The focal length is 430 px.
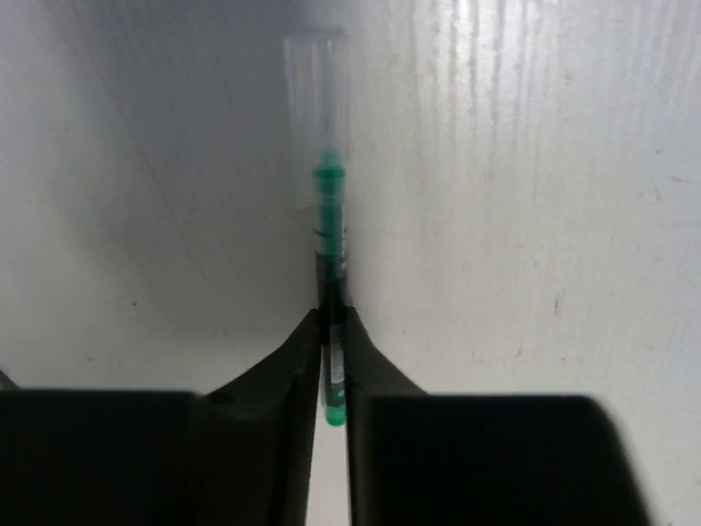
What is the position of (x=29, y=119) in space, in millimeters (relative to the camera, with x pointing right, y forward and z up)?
(-80, 105, 37)

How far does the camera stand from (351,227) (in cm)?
12.5

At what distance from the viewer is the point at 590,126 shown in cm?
10.9

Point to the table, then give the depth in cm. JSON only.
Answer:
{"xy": [526, 197], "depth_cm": 12.1}

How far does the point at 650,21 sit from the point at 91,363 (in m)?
0.20

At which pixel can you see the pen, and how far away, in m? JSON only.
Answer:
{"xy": [330, 252], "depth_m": 0.128}

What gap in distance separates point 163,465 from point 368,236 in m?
0.10

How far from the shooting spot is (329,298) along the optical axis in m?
0.14

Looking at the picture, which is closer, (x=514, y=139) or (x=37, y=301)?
(x=514, y=139)

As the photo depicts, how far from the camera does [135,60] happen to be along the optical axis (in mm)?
97

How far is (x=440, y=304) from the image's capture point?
14.4 centimetres

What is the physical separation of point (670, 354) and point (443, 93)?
5.43 inches

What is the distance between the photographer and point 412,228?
12.6 cm

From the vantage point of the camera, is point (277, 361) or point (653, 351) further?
point (653, 351)

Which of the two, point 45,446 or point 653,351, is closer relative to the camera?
point 45,446

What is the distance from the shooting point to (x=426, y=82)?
102mm

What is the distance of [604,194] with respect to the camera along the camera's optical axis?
0.395 feet

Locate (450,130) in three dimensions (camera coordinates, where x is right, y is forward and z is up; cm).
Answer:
(2.5, 10.9, 3.5)

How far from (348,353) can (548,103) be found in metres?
0.08
